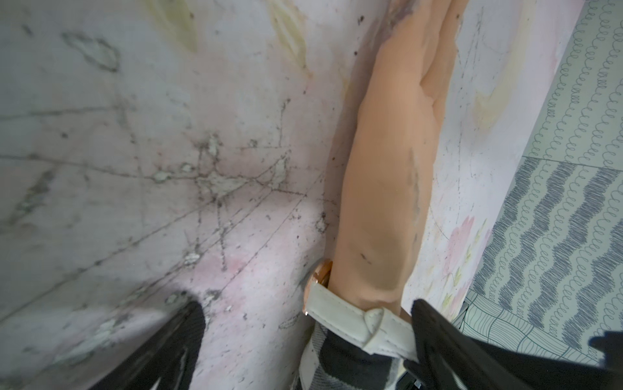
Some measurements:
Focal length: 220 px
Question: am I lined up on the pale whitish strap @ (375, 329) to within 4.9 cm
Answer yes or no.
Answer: Yes

